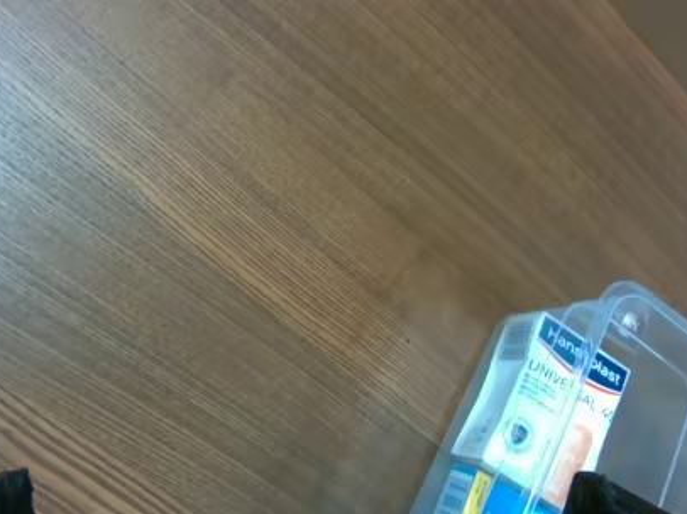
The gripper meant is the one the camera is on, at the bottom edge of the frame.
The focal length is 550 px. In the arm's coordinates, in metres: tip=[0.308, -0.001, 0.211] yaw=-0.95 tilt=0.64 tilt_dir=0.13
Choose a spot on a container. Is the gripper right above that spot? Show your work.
Container: at (623, 379)
Going straight down, the gripper lands at: (164, 403)
Offset right in the image: about 0.287 m
Offset up in the image: about 0.013 m
Image right, in the arm's axes = (cos(yaw), sin(yaw)) = (cos(-0.95), sin(-0.95)) = (0.582, -0.813)
Image up, in the arm's axes = (-sin(yaw), cos(yaw)) = (0.813, 0.582)
Move = offset right * image right + offset up * image up = 0.287 * (0.582, -0.813) + 0.013 * (0.813, 0.582) = (0.178, -0.226) m
Target = tip + move = (0.308, -0.001) + (0.178, -0.226) = (0.486, -0.227) m
Distance to move = sqrt(0.178^2 + (-0.226)^2) = 0.288 m
Lined up (within 0.02 m)? 0.288 >= 0.02, so no
